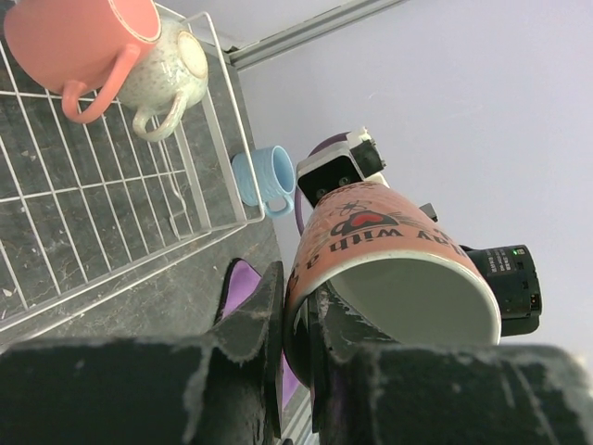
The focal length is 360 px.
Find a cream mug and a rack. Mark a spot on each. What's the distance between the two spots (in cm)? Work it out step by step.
Cream mug: pixel (168, 82), depth ≈ 36.3 cm
Rack: pixel (149, 246), depth ≈ 45.1 cm
Offset in the image plane ≈ 17.9 cm
Depth offset = 45.1 − 36.3 = 8.8 cm
Distance = √(offset in the image plane² + depth offset²) = √(17.9² + 8.8²) = 19.9 cm
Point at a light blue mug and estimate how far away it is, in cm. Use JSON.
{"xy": [283, 184], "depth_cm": 70.1}
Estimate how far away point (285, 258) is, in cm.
79.3
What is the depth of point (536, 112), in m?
0.634
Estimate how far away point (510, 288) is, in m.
0.264
